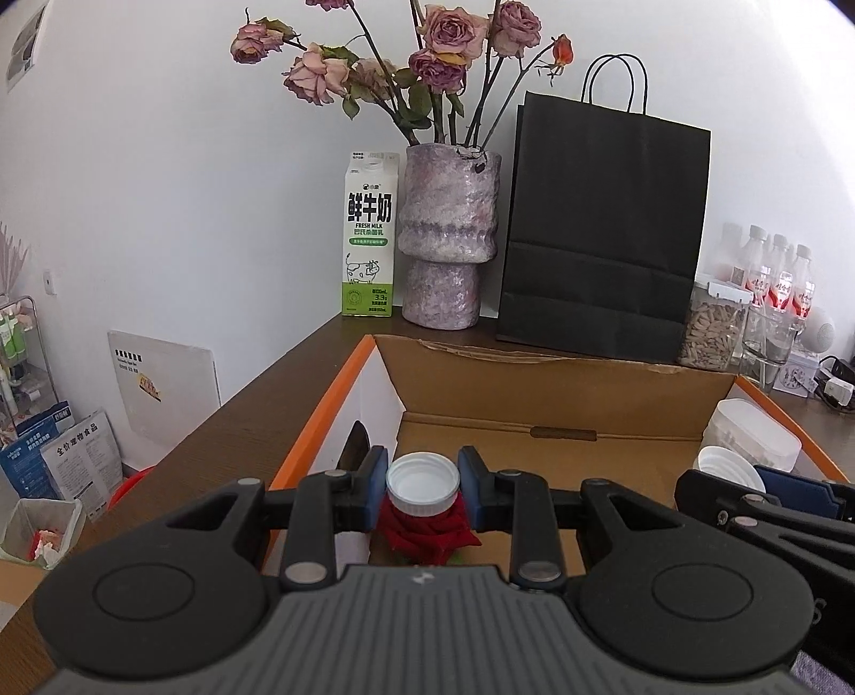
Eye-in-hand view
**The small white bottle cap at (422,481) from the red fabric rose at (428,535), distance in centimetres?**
6.8

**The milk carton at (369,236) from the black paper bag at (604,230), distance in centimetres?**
30.9

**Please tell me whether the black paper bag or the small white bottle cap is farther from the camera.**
black paper bag

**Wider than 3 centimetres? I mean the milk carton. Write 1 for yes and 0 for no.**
1

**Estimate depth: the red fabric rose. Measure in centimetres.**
18.3

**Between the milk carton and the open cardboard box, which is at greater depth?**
milk carton

